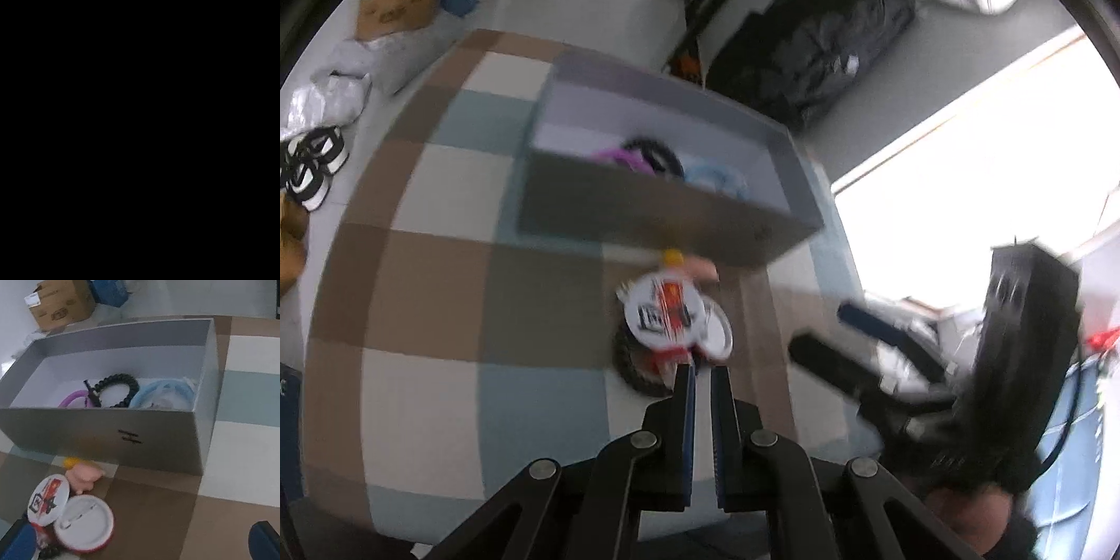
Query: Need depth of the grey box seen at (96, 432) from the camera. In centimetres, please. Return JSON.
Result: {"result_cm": 16.3}
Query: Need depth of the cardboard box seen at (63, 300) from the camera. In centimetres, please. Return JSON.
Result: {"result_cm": 103.2}
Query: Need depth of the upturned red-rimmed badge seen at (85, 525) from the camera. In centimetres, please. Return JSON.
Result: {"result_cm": 15.6}
